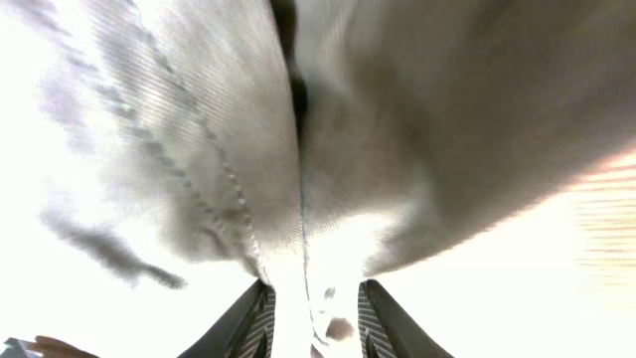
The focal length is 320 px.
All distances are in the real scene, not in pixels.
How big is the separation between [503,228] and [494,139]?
28mm

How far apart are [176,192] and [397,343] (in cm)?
7.8

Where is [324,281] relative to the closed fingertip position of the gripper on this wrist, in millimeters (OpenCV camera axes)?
(3, 0, 13)

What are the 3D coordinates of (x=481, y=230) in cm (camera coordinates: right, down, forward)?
(4.5, 1.4, 8.7)

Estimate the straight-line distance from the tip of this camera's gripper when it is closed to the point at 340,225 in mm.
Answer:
22

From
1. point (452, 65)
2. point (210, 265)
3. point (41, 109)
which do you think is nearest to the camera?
point (452, 65)

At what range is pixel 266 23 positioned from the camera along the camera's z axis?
0.068 metres

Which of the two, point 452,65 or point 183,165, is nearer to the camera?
point 452,65

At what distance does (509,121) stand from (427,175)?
22 mm

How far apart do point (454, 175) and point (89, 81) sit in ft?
0.321

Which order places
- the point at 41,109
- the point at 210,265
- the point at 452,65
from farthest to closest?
1. the point at 210,265
2. the point at 41,109
3. the point at 452,65

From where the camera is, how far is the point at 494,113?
6.8 centimetres

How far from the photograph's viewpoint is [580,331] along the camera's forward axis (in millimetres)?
101

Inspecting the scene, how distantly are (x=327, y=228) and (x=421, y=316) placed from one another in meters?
0.055

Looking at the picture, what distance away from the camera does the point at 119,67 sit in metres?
0.080

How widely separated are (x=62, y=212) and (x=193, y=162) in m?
0.067

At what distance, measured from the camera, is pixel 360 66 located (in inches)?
2.72

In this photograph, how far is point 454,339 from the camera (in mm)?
122

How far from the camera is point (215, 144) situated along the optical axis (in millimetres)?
89

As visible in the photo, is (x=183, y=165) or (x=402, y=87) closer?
(x=402, y=87)

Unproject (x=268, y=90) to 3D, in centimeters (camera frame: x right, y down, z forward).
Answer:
(-1.1, -2.1, 7.7)

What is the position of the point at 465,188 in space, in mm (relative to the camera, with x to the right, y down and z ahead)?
(38, 3, 81)

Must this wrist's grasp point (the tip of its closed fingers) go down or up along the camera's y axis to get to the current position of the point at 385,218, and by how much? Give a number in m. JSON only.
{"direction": "up", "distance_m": 0.023}

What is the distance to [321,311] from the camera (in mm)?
116

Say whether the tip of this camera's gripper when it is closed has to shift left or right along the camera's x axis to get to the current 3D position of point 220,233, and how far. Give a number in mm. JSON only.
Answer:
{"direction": "left", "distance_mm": 31}

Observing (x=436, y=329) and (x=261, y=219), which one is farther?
(x=436, y=329)

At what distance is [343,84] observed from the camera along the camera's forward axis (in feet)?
0.238
